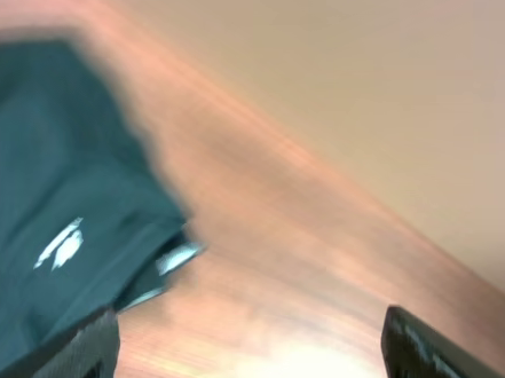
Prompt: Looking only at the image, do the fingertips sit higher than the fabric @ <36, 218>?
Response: no

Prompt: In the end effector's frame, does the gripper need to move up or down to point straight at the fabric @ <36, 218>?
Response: down

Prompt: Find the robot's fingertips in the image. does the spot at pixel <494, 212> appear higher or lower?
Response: higher

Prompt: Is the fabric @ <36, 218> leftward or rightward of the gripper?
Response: left

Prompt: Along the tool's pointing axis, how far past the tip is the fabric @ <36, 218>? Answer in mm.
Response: 156 mm

